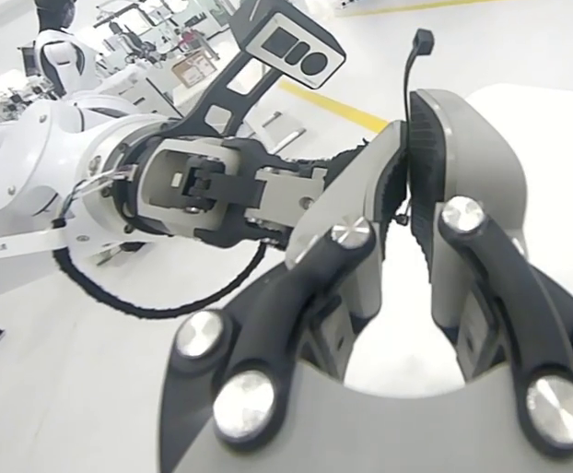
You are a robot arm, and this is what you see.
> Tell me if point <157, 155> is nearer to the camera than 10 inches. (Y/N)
Y
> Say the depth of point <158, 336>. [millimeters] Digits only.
2231
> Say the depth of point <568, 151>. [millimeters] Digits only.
399
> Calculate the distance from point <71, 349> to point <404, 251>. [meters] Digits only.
2.527
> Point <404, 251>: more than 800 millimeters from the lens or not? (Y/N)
N
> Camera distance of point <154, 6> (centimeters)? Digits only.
590.3
